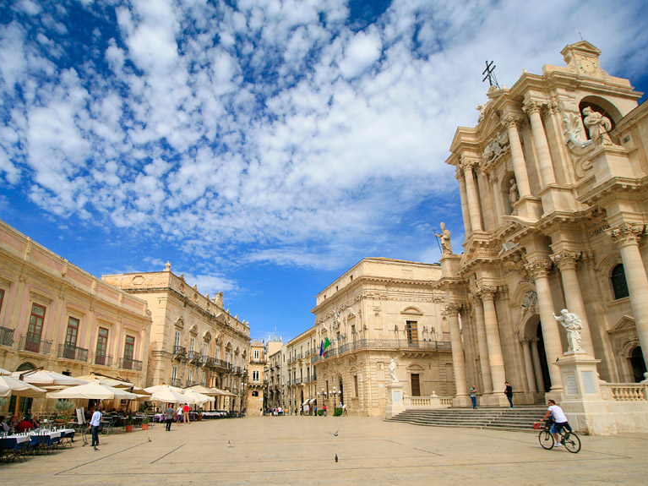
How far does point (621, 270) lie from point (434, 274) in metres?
22.3

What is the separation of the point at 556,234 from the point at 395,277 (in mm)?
19869

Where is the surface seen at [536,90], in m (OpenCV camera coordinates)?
(8.99, -6.49, 19.87)

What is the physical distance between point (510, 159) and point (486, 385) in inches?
419

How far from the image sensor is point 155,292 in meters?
32.4

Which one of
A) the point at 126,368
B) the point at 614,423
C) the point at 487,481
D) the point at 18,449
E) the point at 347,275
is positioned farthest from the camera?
the point at 347,275

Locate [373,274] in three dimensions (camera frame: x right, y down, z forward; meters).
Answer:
(3.80, 2.47, 36.03)

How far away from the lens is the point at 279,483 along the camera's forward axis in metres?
5.88

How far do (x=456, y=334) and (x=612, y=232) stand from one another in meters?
10.5

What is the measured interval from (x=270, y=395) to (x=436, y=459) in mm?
68148

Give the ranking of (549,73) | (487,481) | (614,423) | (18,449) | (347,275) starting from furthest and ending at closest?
(347,275) > (549,73) > (614,423) > (18,449) > (487,481)

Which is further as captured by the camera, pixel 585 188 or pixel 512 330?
pixel 512 330

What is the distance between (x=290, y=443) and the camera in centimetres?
1201

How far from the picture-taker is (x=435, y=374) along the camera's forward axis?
3467 centimetres

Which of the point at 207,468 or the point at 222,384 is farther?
the point at 222,384

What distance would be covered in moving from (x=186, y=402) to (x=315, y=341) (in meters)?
26.1

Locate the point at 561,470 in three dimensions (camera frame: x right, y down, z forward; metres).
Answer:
(3.37, 3.25, 6.70)

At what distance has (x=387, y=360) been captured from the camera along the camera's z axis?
1348 inches

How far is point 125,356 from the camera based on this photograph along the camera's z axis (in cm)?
2741

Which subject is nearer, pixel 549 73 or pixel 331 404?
pixel 549 73

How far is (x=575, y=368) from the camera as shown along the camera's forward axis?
12.6m

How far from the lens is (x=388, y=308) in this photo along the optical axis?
35.7 meters

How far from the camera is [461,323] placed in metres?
24.9
